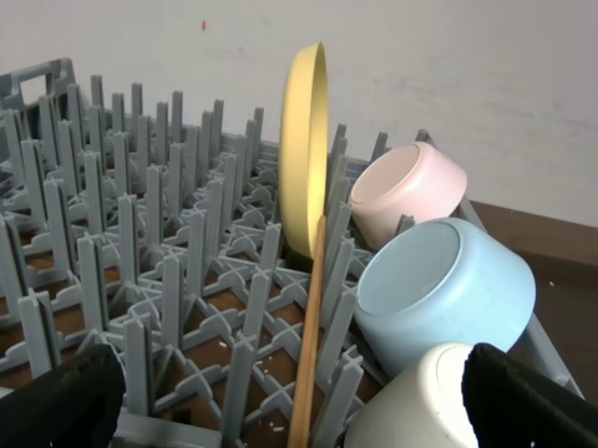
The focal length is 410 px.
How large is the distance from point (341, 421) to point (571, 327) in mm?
301

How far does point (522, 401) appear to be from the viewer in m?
0.073

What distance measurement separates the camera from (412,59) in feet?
1.756

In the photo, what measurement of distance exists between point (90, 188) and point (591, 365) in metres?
0.459

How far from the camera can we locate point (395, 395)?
0.642 ft

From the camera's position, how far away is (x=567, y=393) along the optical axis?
7.0 centimetres

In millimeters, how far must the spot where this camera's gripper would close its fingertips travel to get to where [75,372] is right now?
44

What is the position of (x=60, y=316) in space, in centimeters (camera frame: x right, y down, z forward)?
(-17.2, 6.7, 28.5)

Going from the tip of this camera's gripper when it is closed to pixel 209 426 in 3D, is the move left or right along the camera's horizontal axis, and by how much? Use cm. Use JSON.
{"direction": "left", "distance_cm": 5.0}

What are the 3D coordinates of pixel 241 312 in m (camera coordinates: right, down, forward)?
(-0.045, 0.069, 0.314)

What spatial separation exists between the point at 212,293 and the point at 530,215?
507mm

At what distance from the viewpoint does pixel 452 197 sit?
0.357m

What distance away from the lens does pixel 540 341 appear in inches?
8.91

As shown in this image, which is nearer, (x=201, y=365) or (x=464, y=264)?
(x=464, y=264)

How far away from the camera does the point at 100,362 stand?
8.9cm

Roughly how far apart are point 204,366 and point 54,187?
17.0 centimetres

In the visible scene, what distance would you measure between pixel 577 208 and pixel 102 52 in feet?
2.419

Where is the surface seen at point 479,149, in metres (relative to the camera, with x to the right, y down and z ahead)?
(0.258, -0.107, 0.587)

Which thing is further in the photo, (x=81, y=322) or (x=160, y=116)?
(x=160, y=116)

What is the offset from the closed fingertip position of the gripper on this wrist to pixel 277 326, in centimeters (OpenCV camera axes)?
(-1.3, 4.4, 21.3)

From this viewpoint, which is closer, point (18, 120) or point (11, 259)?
point (11, 259)

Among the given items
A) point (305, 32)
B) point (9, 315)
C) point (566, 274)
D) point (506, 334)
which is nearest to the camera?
point (506, 334)

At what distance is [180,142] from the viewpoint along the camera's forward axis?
1.770ft

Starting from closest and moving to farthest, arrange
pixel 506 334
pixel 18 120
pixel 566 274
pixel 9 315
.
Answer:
pixel 506 334, pixel 9 315, pixel 18 120, pixel 566 274

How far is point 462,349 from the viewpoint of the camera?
0.202 metres

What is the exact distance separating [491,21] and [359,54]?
0.540 ft

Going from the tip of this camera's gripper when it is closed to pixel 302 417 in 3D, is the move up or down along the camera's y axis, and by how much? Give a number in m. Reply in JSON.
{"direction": "down", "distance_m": 0.080}
